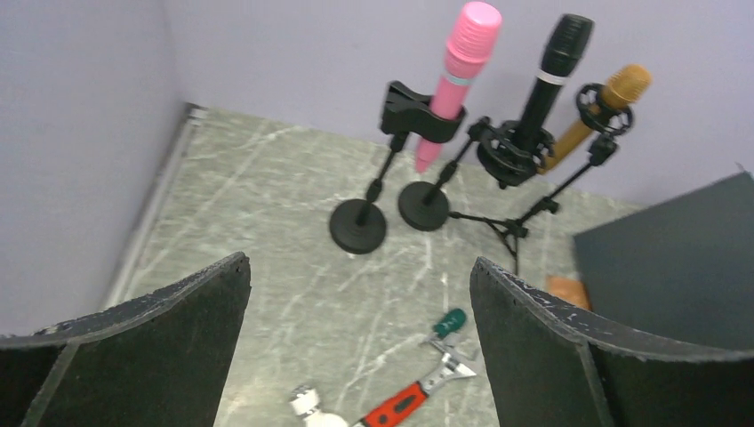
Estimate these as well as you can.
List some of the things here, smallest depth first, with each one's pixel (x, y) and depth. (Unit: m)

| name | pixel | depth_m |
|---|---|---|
| pink microphone | [469, 46] | 0.358 |
| black microphone | [568, 41] | 0.427 |
| gold microphone | [625, 87] | 0.522 |
| black microphone stand | [612, 124] | 0.566 |
| red adjustable wrench | [453, 366] | 0.621 |
| dark gray panel | [681, 268] | 0.628 |
| green screwdriver | [453, 320] | 0.644 |
| black microphone stand | [356, 225] | 0.699 |
| black microphone stand | [423, 205] | 0.758 |

